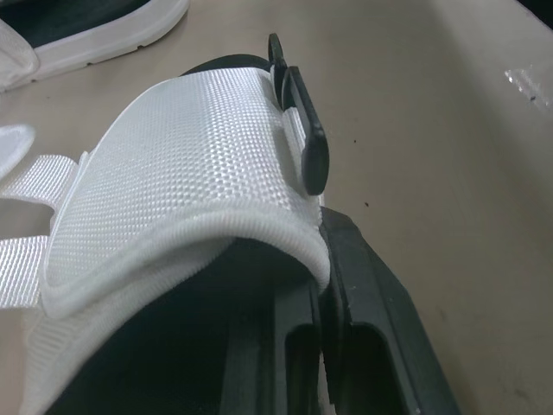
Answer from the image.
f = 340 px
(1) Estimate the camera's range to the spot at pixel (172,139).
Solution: about 3.3 in
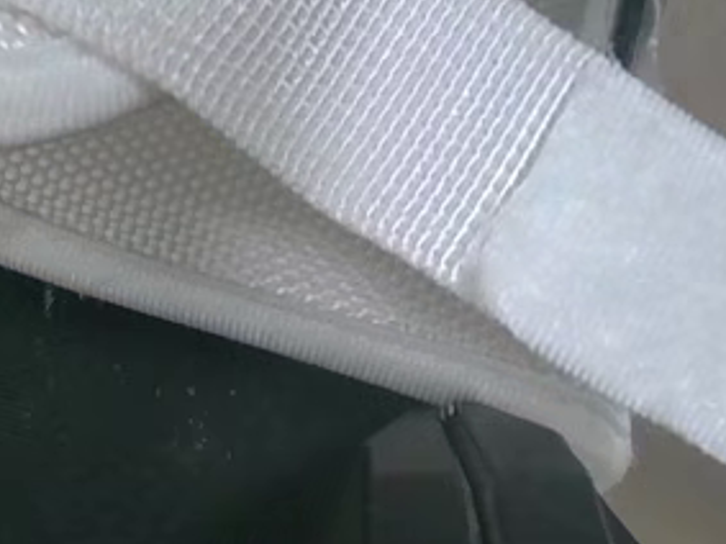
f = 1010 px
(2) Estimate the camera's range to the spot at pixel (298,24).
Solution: about 3.5 in
